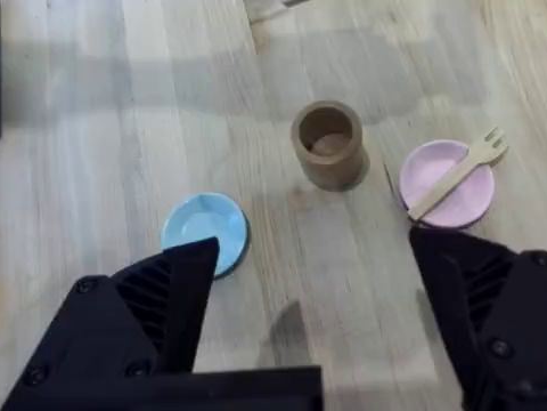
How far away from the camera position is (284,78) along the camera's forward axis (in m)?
0.423

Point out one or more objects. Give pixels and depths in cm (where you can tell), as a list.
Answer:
- fork-headed utensil [460,171]: 34.1 cm
- container [328,145]

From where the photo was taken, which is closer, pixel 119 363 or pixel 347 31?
pixel 119 363

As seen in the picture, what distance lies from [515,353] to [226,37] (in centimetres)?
42.9

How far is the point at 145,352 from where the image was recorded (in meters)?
0.119

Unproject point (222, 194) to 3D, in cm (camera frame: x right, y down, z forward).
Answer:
(-4.7, -1.0, 40.0)

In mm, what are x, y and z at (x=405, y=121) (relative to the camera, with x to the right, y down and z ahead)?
(124, -79, 382)

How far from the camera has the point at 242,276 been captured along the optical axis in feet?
1.229

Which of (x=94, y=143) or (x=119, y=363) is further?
(x=94, y=143)

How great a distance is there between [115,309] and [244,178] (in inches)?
10.71

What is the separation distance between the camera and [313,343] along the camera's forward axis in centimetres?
34.6

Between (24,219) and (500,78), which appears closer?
(500,78)

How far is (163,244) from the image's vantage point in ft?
1.272

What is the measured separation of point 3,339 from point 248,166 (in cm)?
27.3

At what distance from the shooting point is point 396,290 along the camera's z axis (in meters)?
0.343

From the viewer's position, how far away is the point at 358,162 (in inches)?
13.93

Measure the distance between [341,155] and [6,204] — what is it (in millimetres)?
347

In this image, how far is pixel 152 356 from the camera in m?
0.117
